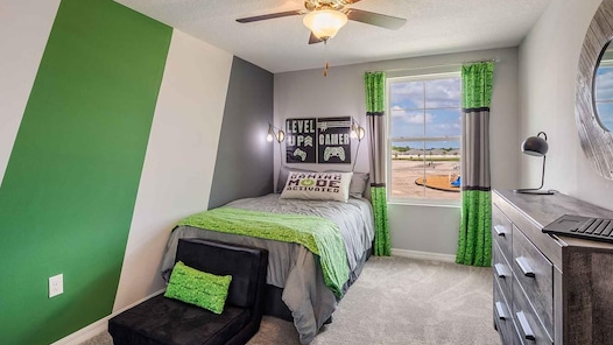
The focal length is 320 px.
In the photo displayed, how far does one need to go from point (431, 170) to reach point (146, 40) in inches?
129

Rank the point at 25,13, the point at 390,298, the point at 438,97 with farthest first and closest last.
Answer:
1. the point at 438,97
2. the point at 390,298
3. the point at 25,13

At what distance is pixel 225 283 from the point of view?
224 cm

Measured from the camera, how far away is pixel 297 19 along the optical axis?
261cm

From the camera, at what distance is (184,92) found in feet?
9.85

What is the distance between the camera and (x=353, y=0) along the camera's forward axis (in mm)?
1843

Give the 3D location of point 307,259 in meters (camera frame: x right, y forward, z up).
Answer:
(0.00, 2.29, -0.61)

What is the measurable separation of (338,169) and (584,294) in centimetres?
326

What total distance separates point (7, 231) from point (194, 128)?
164 centimetres

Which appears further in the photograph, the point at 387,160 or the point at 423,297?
the point at 387,160

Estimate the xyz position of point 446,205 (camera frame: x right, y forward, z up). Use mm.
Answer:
(1625, 3765, -378)

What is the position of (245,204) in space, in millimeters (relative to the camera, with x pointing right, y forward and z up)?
(-663, 3470, -340)

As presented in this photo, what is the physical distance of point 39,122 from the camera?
195 centimetres

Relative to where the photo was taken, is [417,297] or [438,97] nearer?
[417,297]

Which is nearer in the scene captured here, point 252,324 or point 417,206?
point 252,324

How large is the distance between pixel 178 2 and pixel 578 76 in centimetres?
260

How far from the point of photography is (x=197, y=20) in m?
2.62

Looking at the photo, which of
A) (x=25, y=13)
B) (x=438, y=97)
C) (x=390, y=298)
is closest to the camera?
(x=25, y=13)

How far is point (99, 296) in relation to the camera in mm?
2396

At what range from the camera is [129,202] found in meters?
2.56

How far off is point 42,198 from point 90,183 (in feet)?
1.01

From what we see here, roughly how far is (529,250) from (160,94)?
280 cm

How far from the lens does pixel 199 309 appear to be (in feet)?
7.25
